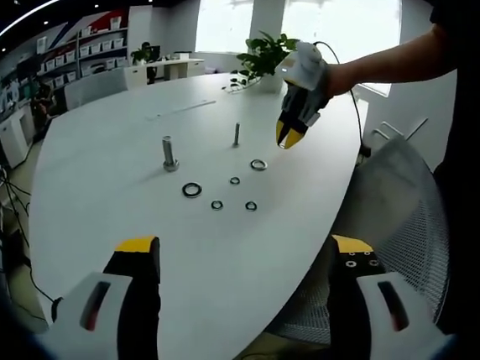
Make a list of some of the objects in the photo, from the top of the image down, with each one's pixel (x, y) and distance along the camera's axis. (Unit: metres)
green potted plant: [265, 53], 0.807 m
white storage bin: [121, 61], 2.641 m
white storage bin: [111, 63], 2.469 m
metal bolt: [170, 164], 0.324 m
metal washer: [257, 164], 0.372 m
white desk: [239, 219], 0.256 m

